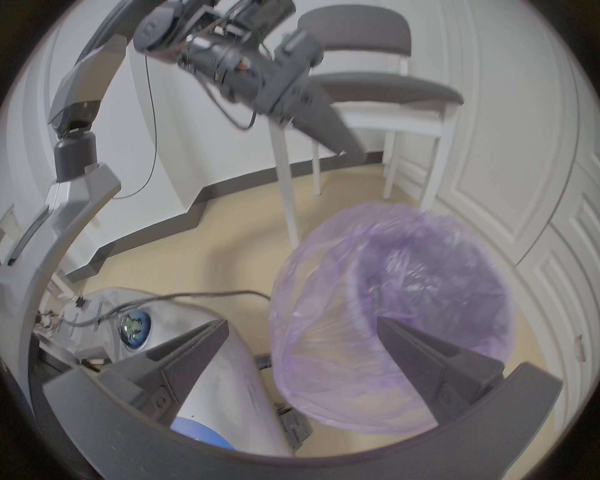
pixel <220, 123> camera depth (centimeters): 66.7
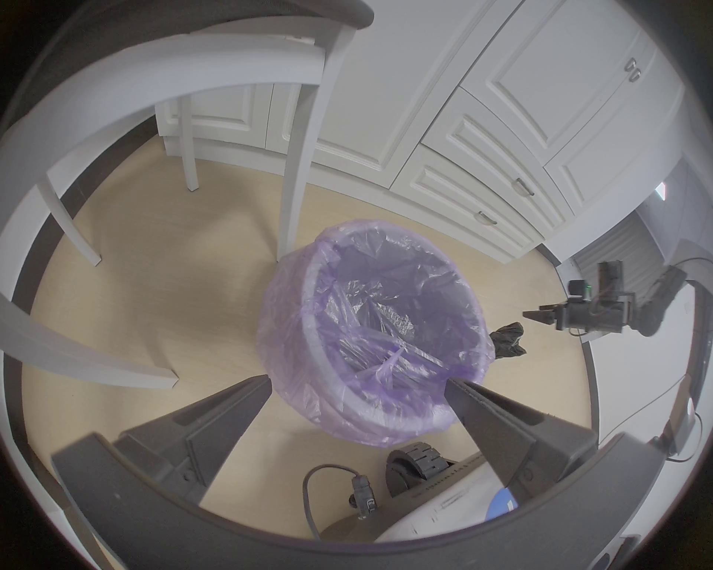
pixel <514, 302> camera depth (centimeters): 77.0
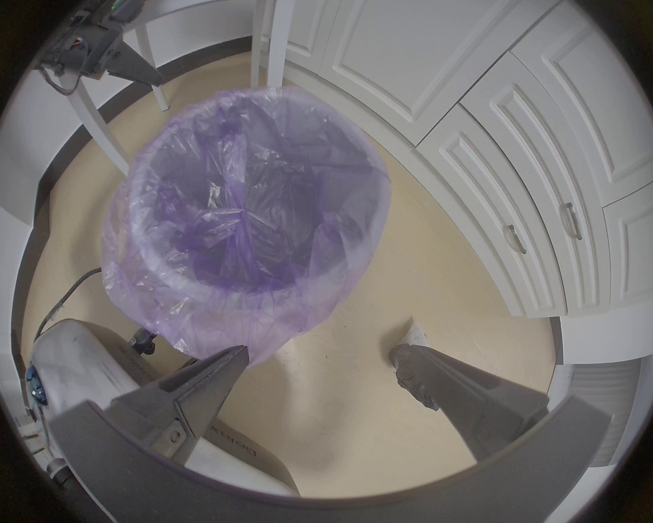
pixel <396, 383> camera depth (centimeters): 35.4
